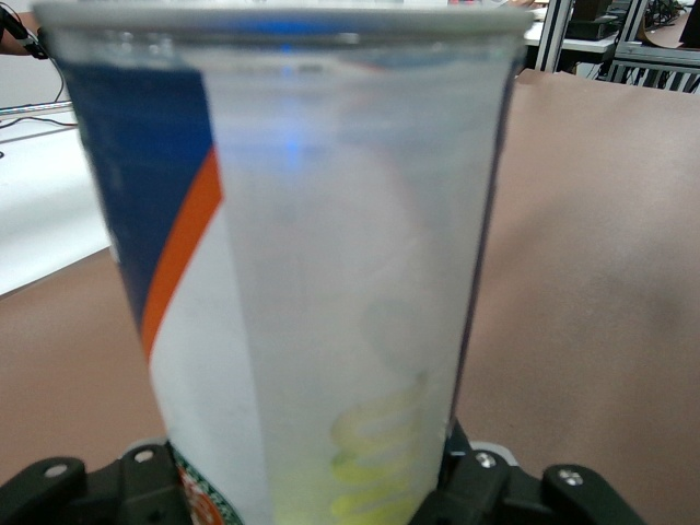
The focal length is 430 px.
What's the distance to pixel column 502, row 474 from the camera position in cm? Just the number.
9.6
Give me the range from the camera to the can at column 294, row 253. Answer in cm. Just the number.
6.6
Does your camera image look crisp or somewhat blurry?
It looks somewhat blurry, with soft detail on the container up close.
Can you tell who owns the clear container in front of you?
No, I can't tell who owns it from this image.
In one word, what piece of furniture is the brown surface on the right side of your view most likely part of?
Table
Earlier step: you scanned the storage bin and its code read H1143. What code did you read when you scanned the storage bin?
The code was H1143.
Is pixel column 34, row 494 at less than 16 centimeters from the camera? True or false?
True
